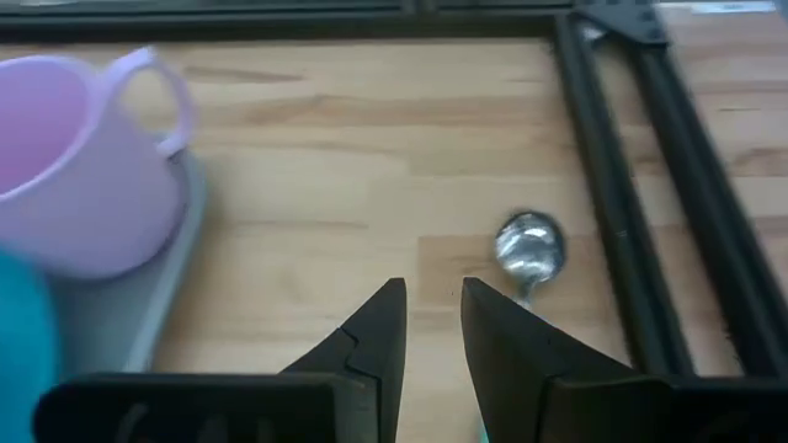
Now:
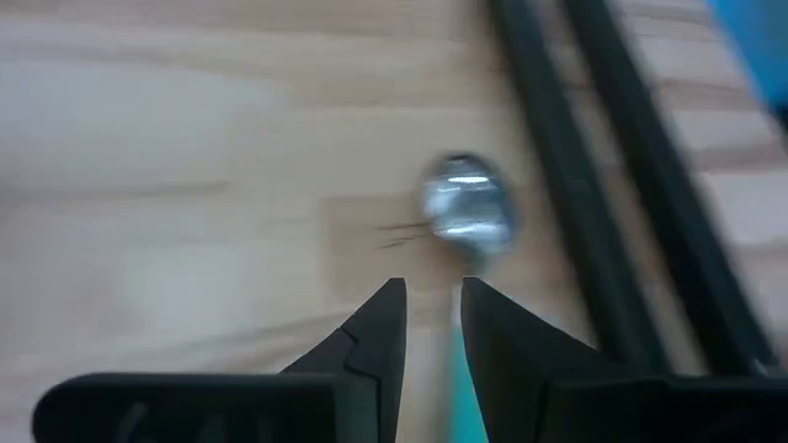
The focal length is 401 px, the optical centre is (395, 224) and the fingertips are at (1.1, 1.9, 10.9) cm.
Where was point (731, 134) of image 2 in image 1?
out of view
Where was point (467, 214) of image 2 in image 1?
[524, 252]
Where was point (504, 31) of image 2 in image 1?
[575, 116]
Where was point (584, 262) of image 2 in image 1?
[621, 293]
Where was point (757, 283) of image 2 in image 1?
out of view
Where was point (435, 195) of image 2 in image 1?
[502, 238]
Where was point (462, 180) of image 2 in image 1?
[524, 227]
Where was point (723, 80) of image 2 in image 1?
out of view
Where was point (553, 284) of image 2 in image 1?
[598, 312]
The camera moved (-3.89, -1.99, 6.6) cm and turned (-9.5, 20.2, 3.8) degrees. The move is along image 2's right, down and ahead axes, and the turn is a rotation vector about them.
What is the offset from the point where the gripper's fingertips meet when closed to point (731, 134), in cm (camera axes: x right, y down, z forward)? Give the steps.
In image 1: out of view, so can't triangulate
Depth ≈ 22.6 cm
Right of the camera ≈ 19.3 cm
Down from the camera ≈ -5.1 cm
Offset = (right, down, depth) − fingertips = (19.3, -5.1, 22.6) − (1.1, 1.9, 10.9) = (18.2, -7.0, 11.7) cm
Between the fingers? no
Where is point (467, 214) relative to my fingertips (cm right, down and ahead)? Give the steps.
In image 1: (524, 252)
Lens distortion: small
Corrected for the turn = (524, 252) rotated by (9.5, -20.2, -3.8) degrees = (378, 181)
Disparity in x = 378 − 467 = -89 px
Pixels from centre = 378 − 395 = -17 px
Depth = (focal length × move right − pixels from centre × move ahead) ÷ disparity = (401 × (-3.89) − (-17) × 6.6) ÷ (-89) = (-1559.89 − (-112.2)) ÷ (-89) = -1447.69 ÷ (-89) = 16.3 cm
Right of the camera = (x − centre x) × depth ÷ focal length = (467 − 395) × 16.3 ÷ 401 = 2.9 cm
Down from the camera = (y − centre y) × depth ÷ focal length = (214 − 224) × 16.3 ÷ 401 = -0.4 cm
Offset = (right, down, depth) − fingertips = (2.9, -0.4, 16.3) − (1.1, 1.9, 10.9) = (1.8, -2.3, 5.4) cm
Between the fingers? no
